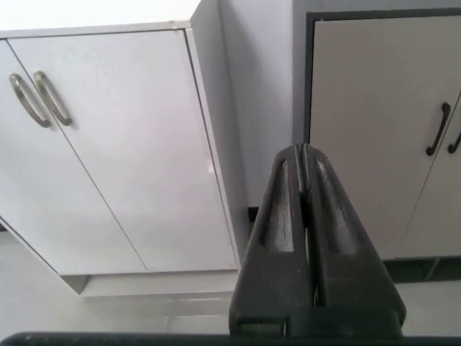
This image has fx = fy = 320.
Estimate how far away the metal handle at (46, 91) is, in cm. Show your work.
Actual size ≈ 11.4 cm
Opposite edges: (35, 72), (66, 125)
Apparent size = √((66 − 35)² + (125 − 72)²) = 61 px
Depth = focal length × actual size ÷ apparent size = 320 × 11.4 ÷ 61 = 59.8 cm
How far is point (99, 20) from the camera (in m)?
0.513
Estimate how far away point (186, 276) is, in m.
1.076
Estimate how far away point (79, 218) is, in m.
0.879
